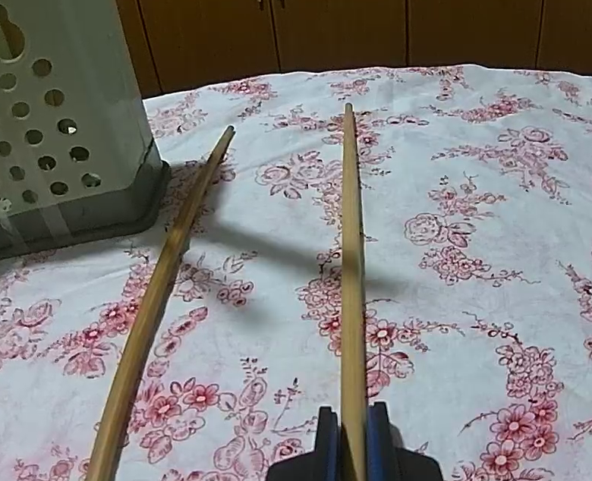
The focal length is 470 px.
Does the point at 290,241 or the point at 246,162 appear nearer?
the point at 290,241

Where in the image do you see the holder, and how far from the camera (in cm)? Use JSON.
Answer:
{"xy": [5, 117], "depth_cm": 16.8}

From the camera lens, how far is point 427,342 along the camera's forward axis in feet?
0.472

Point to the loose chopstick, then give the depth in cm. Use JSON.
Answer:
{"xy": [149, 330], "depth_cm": 16.5}

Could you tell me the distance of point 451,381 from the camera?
13.2 centimetres

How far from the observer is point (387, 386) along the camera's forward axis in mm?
134

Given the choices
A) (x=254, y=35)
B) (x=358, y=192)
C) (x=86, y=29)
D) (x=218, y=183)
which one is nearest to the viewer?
(x=86, y=29)

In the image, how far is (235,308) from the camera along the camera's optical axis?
0.549ft

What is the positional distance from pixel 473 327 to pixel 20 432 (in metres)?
0.166

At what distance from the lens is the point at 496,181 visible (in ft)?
0.678

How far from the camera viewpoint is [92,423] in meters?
0.138

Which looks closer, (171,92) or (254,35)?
(254,35)

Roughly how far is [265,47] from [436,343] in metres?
1.309

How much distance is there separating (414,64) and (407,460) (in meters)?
1.386

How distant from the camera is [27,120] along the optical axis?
0.171 meters

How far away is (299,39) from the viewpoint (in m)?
1.275

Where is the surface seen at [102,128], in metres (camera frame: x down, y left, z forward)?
(-0.048, 0.081, 0.180)

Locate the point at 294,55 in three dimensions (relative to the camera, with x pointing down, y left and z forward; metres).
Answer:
(-0.549, 0.014, 1.311)

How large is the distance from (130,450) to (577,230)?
0.193 meters
